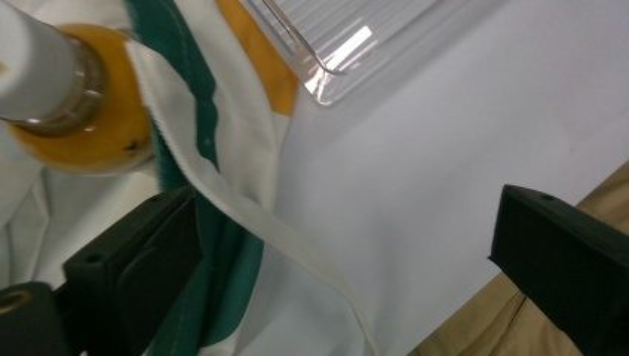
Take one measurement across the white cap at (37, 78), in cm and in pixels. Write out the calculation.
True size ≈ 2.6 cm
Edges: (37, 21), (37, 117)
Size in pixels = 117 - 21 = 96 px
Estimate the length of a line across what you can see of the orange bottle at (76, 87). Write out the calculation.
True size ≈ 5.1 cm
Edges: (76, 25), (76, 172)
Size in pixels = 172 - 25 = 147 px
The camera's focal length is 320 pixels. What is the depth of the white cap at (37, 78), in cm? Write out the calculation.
Distance = focal length * true size / size in pixels = 320 * 2.6 / 96 = 8.7 cm
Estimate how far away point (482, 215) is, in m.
0.260
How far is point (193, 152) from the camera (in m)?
0.121
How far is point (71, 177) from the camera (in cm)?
23.3
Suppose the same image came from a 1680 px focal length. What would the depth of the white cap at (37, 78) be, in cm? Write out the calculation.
Distance = focal length * true size / size in pixels = 1680 * 2.6 / 96 = 45.5 cm
